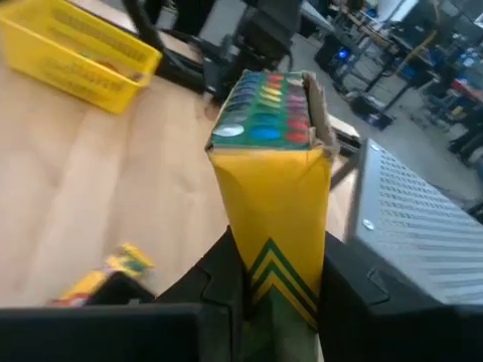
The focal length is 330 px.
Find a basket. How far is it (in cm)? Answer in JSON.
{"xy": [33, 21], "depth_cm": 39.5}
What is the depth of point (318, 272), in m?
0.08
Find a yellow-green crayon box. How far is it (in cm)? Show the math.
Location: (273, 177)
Opposite edges: (219, 188), (327, 202)
Span in pixels = sqrt((327 - 219)**2 + (202 - 188)**2) = 109 px
True span ~ 2.3 cm
Distance from the camera = focal length * true span / span in pixels = 330 * 2.3 / 109 = 7.0 cm
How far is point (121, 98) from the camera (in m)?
0.38
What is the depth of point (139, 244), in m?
0.29
